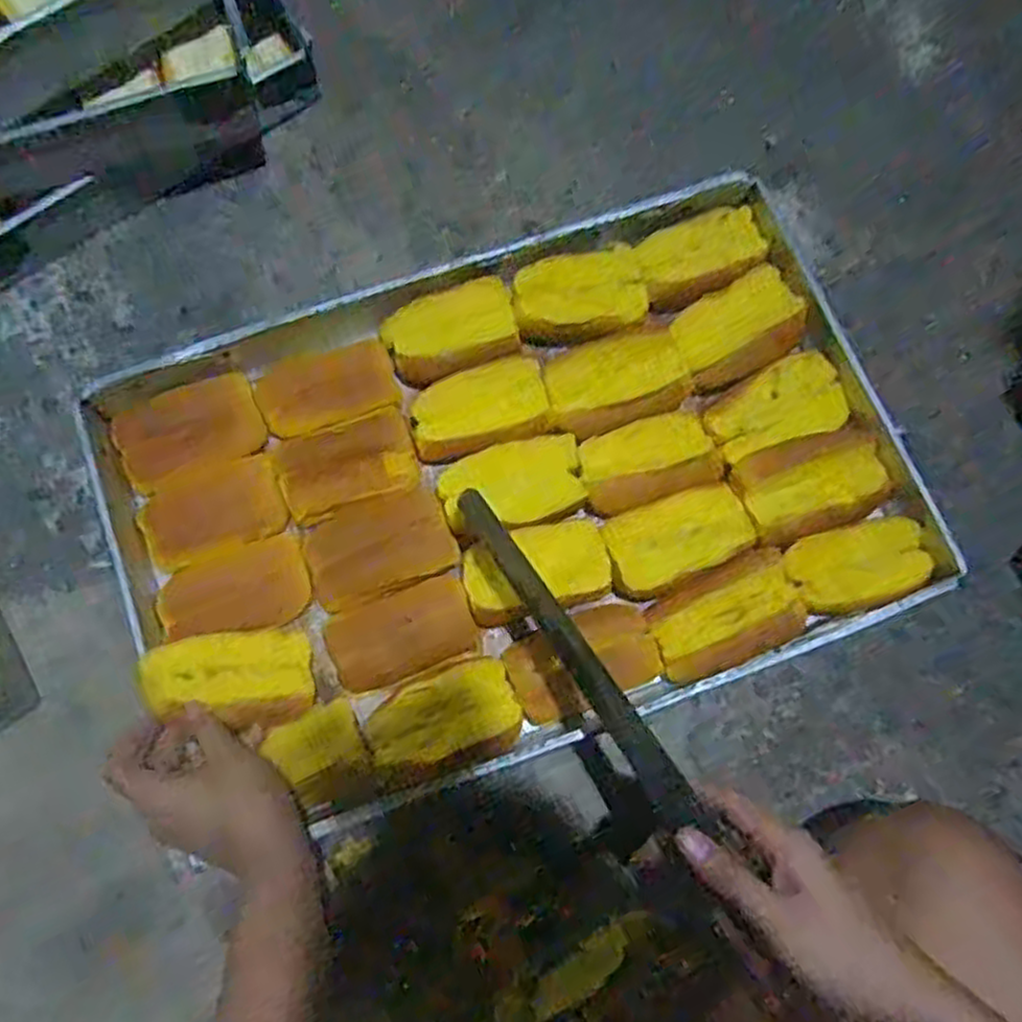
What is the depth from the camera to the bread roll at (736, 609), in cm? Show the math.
Opposite edges: (658, 652), (794, 587)
Actual size across the view ≈ 12.1 cm
Size in pixels = √((794 − 658)² + (652 − 587)²) = 151 px
Focal length ≈ 780 px
Depth = focal length × actual size / size in pixels = 780 × 12.1 / 151 = 62.5 cm
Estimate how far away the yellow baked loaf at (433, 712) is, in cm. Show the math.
Opposite edges: (367, 744), (515, 695)
Actual size across the view ≈ 12.2 cm
Size in pixels = √((515 − 367)² + (744 − 695)²) = 156 px
Depth = focal length × actual size / size in pixels = 780 × 12.2 / 156 = 61.0 cm
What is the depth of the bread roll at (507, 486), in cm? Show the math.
Opposite edges: (437, 493), (580, 466)
Actual size across the view ≈ 12.1 cm
Size in pixels = √((580 − 437)² + (493 − 466)²) = 146 px
Depth = focal length × actual size / size in pixels = 780 × 12.1 / 146 = 64.6 cm
